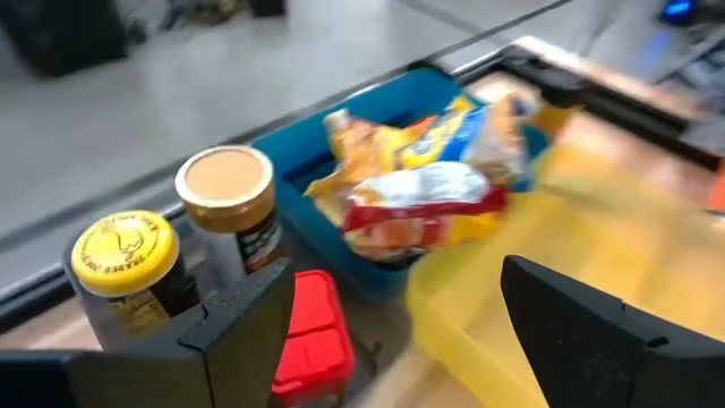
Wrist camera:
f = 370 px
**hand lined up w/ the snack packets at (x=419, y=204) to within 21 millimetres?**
no

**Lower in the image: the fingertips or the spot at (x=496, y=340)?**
the spot at (x=496, y=340)

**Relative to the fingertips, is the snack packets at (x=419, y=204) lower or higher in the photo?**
higher

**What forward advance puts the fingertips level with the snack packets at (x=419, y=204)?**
~126 millimetres

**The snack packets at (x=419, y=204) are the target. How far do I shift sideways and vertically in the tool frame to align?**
24 millimetres to the right, 23 millimetres down

